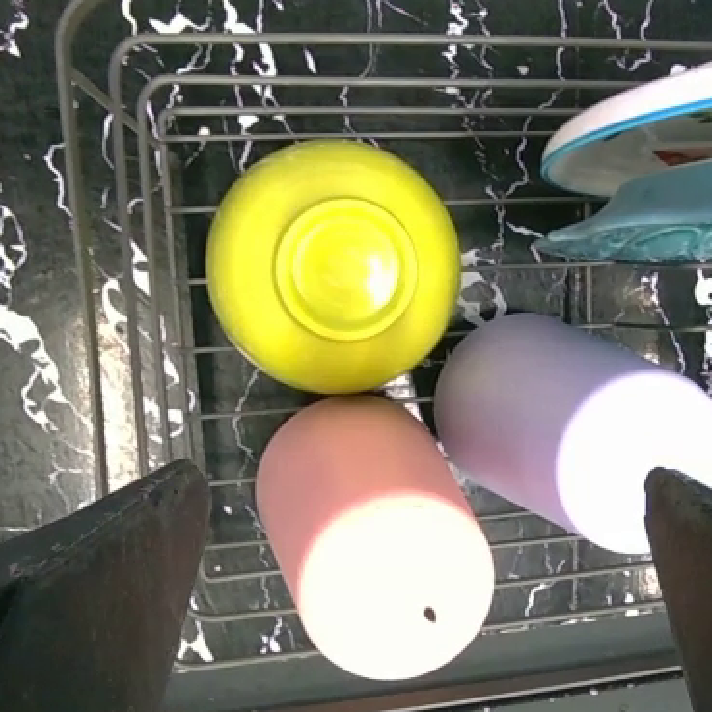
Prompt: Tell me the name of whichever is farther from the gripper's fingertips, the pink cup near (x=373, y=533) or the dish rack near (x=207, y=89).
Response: dish rack

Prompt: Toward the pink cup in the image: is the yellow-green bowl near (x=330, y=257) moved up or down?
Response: down

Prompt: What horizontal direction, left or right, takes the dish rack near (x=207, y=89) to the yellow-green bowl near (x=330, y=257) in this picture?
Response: right

